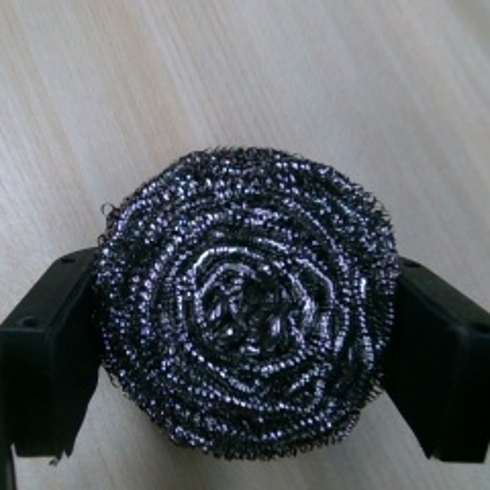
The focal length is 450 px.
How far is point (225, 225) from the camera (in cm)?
6.7
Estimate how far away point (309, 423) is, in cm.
6.4
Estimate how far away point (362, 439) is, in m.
0.11
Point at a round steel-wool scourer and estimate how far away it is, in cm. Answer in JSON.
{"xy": [248, 270], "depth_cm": 6.6}
